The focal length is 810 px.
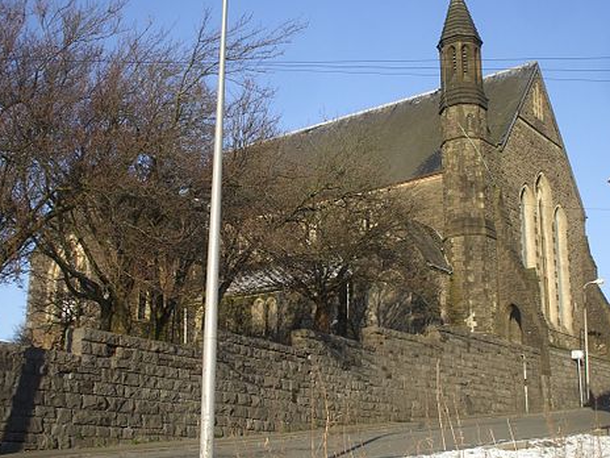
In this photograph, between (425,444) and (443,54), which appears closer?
(425,444)

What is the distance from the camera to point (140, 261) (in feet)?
54.8

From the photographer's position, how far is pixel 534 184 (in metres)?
39.9

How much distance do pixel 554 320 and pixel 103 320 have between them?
26335mm

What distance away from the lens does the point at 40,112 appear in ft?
51.3

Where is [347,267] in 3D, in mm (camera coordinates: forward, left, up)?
(24224, -1285, -1165)

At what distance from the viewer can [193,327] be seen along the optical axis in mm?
29404

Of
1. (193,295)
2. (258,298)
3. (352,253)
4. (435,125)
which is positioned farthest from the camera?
(435,125)

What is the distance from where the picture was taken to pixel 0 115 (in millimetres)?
15360

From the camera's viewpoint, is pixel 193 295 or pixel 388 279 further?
pixel 388 279

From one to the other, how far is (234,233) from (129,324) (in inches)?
125

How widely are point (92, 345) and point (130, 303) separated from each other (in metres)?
4.18

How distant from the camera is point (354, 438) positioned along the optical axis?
13896mm

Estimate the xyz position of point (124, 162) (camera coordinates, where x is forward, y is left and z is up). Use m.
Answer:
(16.31, 3.63, 1.33)

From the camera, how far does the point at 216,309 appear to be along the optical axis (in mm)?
8945

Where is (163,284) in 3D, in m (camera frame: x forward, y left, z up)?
(16.87, 2.94, -1.16)

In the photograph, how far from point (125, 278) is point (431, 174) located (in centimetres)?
2008

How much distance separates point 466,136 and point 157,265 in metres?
19.5

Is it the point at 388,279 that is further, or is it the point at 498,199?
the point at 498,199

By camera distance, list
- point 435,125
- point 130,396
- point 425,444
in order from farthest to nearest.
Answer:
point 435,125
point 130,396
point 425,444

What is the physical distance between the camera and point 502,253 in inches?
1313

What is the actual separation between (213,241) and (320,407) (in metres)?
11.6

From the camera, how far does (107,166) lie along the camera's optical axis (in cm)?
1604
